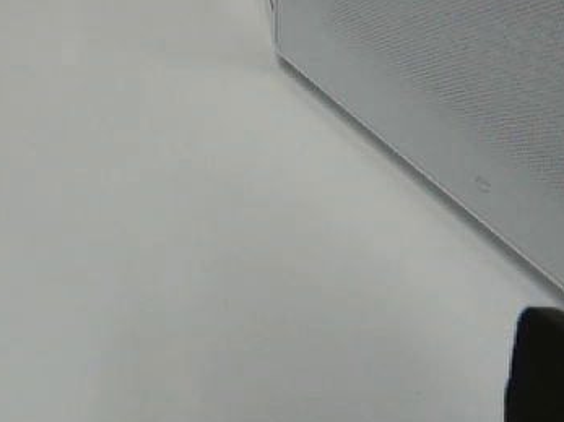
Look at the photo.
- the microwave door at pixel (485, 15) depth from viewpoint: 36.3 centimeters
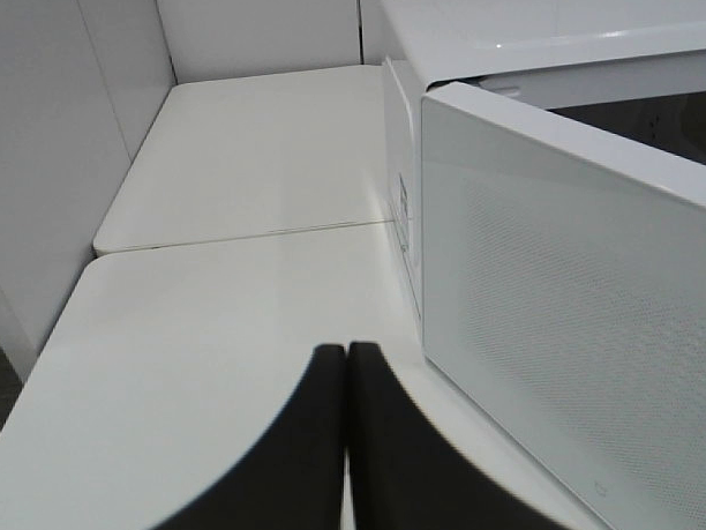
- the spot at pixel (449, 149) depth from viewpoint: 35.5 centimeters
